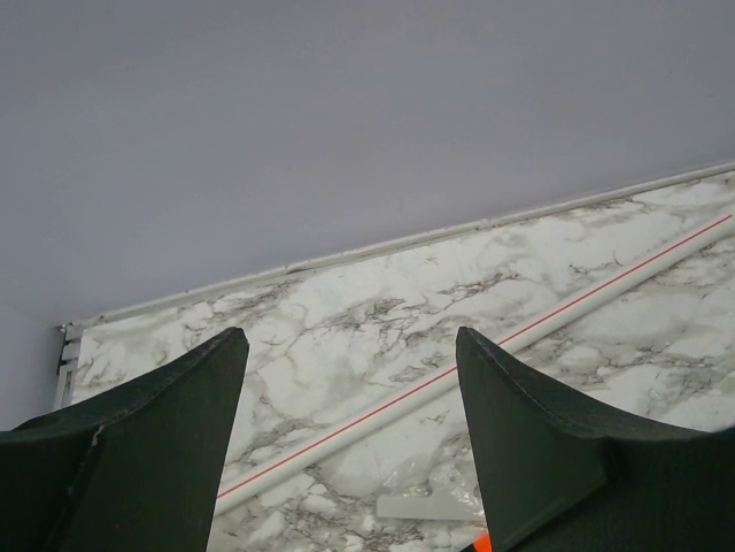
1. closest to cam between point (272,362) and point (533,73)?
That's point (533,73).
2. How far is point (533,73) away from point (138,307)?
roughly 56.3 cm
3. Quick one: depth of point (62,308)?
I'd say 60.7 cm.
